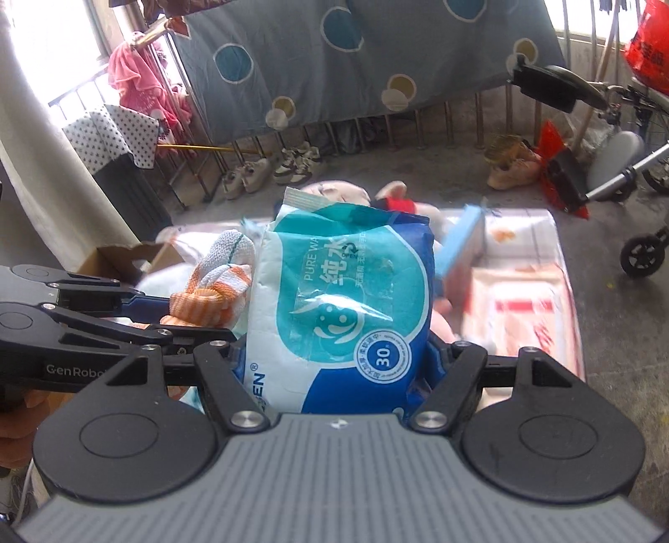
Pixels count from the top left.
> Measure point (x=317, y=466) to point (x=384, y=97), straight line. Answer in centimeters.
139.9 centimeters
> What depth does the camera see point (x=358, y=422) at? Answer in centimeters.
5.9 centimeters
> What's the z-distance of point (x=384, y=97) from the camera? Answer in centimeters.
121.5 centimeters
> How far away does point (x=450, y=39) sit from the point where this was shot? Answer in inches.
36.5 inches
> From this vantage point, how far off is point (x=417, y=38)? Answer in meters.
0.970 meters
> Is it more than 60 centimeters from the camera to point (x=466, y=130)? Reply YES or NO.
YES
